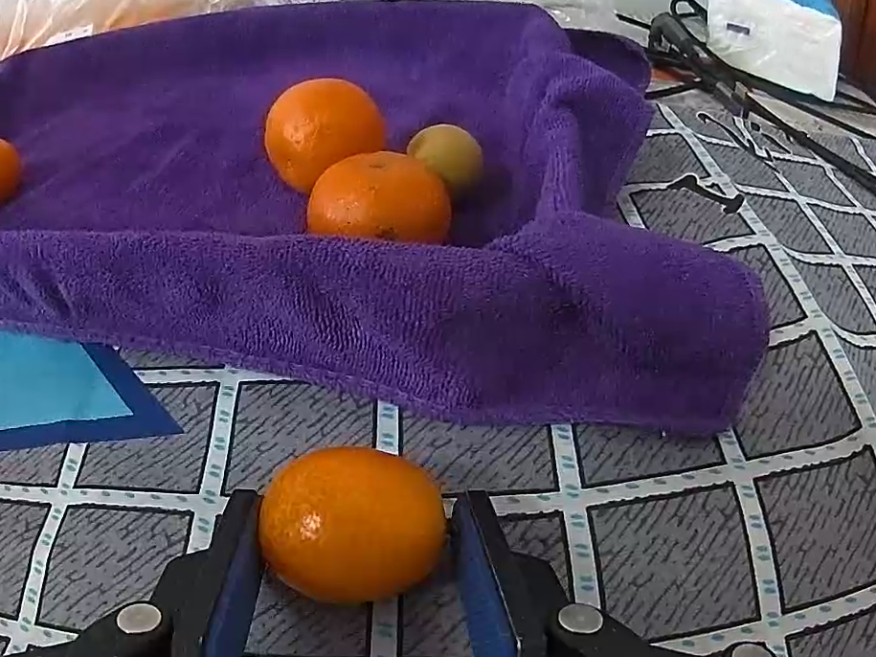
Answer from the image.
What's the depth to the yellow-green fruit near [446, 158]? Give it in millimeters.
I'd estimate 177 millimeters.
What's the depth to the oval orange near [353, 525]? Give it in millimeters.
I'd estimate 102 millimeters.
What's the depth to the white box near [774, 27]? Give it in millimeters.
I'd estimate 241 millimeters.
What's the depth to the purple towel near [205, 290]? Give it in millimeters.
I'd estimate 146 millimeters.
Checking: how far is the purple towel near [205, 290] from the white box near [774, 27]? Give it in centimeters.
Approximately 34.6 centimeters.
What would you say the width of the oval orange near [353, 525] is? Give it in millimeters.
I'd say 36 millimeters.
